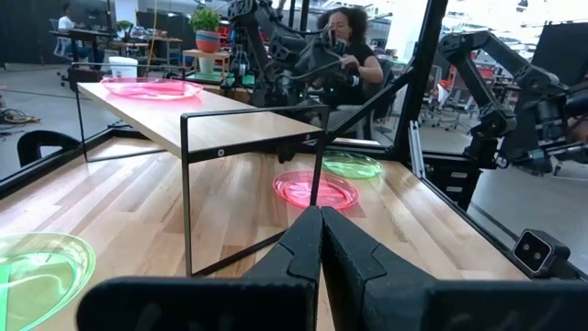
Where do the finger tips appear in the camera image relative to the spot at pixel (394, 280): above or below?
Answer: above
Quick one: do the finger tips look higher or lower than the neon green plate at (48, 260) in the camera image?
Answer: higher
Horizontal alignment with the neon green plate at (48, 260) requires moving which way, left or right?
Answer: left
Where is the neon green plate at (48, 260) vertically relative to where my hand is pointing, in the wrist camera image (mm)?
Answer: down: 150
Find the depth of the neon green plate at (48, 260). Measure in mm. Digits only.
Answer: 322
